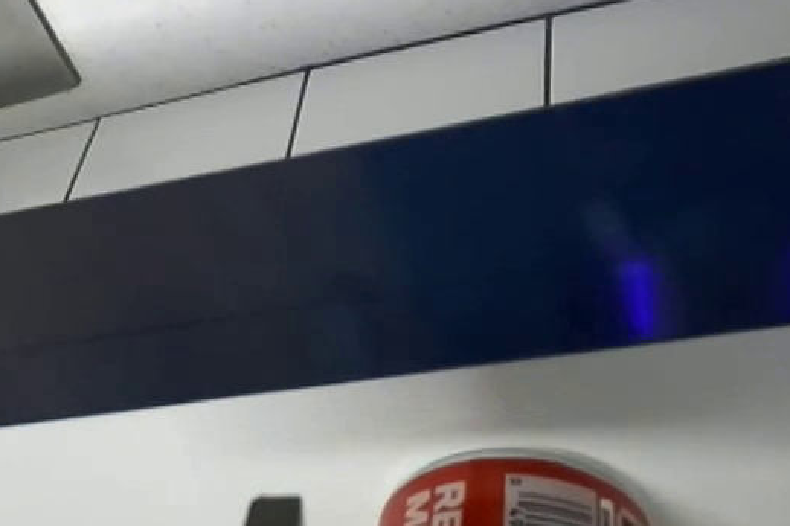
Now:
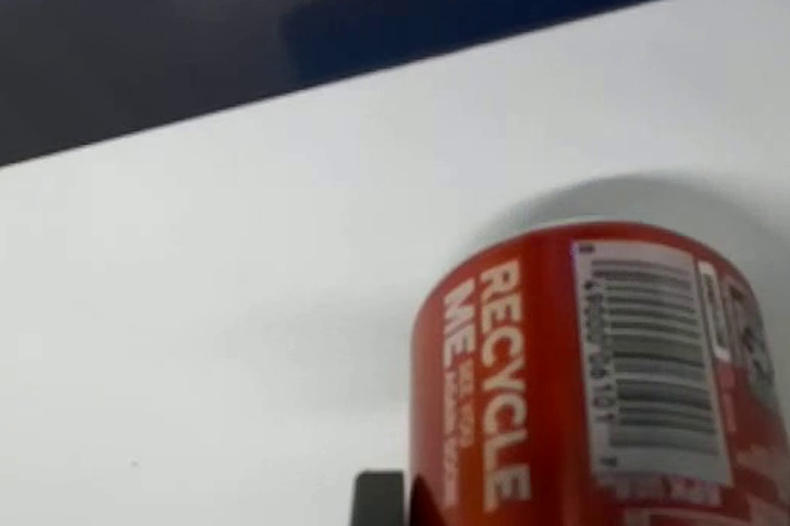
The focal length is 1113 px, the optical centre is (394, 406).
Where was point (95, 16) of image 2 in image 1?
[278, 241]
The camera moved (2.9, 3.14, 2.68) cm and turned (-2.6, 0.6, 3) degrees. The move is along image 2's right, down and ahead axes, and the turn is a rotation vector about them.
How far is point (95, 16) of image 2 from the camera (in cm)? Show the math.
Same point in image 1: (278, 241)
Lens distortion: small
Without the rotation = (278, 241) rotated by (2.6, -0.6, -3) degrees = (255, 195)
Parallax in y = 195 - 16 = 179 px
Pixels from centre = 195 - 406 = -211 px
Depth = (focal length * move down - pixels from centre * move ahead) / parallax = (1113 * 3.14 - (-211) * 2.68) / 179 = (3494.82 - (-565.48)) / 179 = 4060.3 / 179 = 22.7 cm
